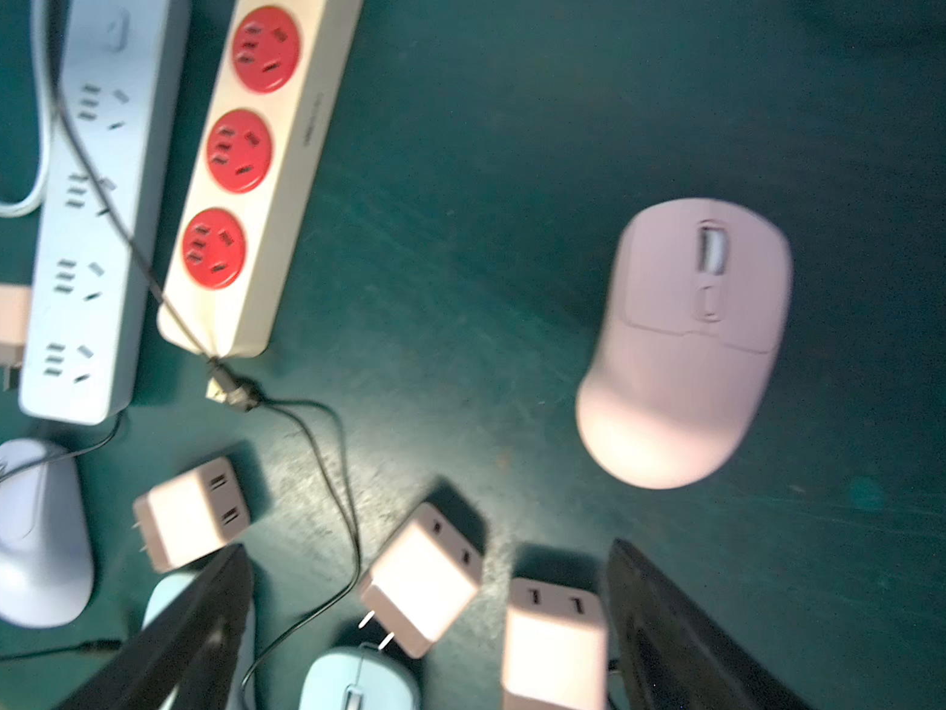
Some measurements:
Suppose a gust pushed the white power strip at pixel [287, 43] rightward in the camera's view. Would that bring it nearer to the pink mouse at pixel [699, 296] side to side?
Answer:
yes
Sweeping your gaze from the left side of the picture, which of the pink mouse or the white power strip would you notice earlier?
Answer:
the white power strip
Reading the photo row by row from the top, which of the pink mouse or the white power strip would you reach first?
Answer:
the white power strip
